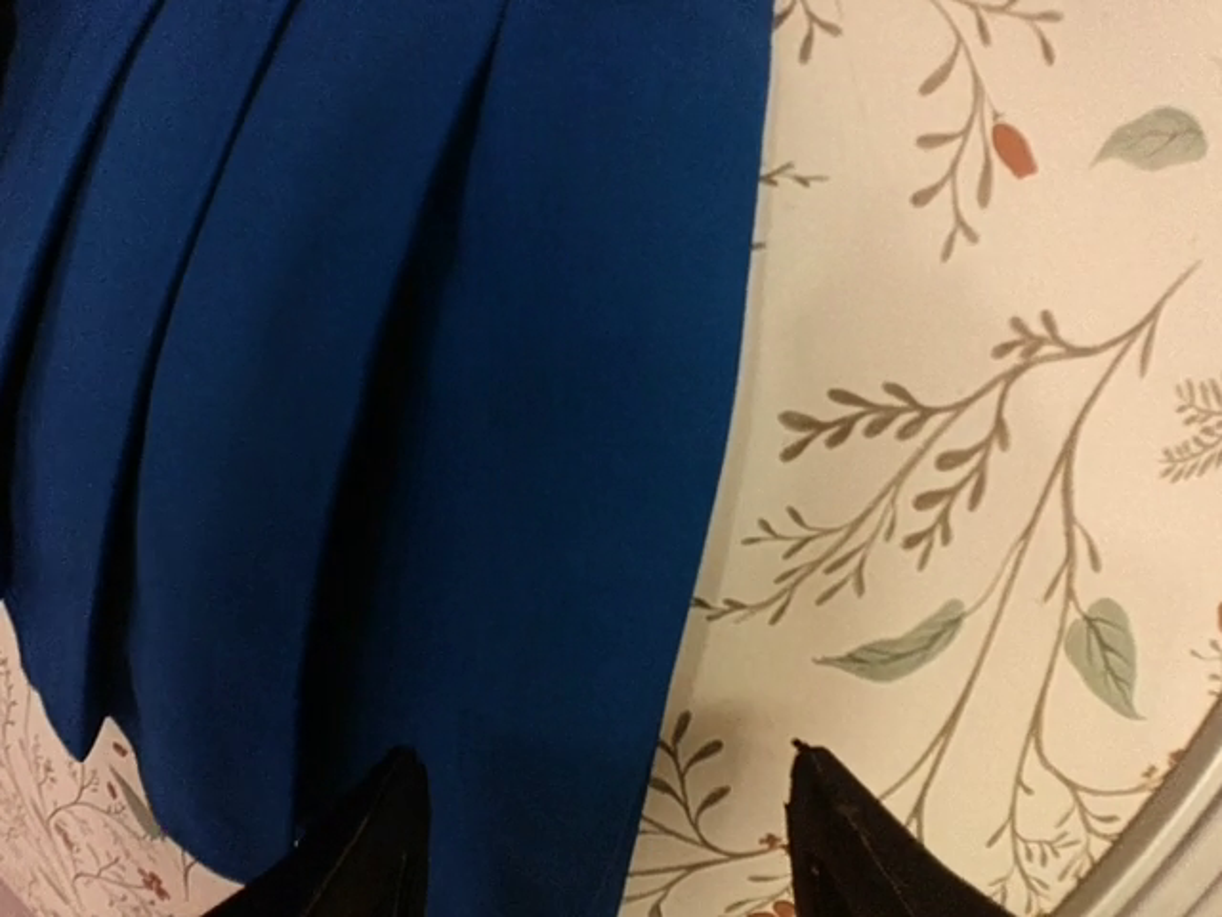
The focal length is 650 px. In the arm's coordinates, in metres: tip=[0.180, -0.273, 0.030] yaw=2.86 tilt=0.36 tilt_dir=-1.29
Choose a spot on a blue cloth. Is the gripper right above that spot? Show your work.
Blue cloth: pixel (375, 277)
Spot straight below the gripper: (631, 711)
Offset right in the image: about -0.046 m
Offset up in the image: about 0.079 m
Image right, in the arm's axes = (cos(yaw), sin(yaw)) = (cos(2.86), sin(2.86)) = (-0.961, 0.278)
Image up, in the arm's axes = (-sin(yaw), cos(yaw)) = (-0.278, -0.961)
Move = offset right * image right + offset up * image up = -0.046 * (-0.961, 0.278) + 0.079 * (-0.278, -0.961) = (0.022, -0.089) m
Goal = tip + move = (0.180, -0.273) + (0.022, -0.089) = (0.202, -0.362) m
Distance to move = sqrt(0.022^2 + (-0.089)^2) = 0.092 m
Lined up (within 0.02 m)? 0.092 >= 0.02, so no
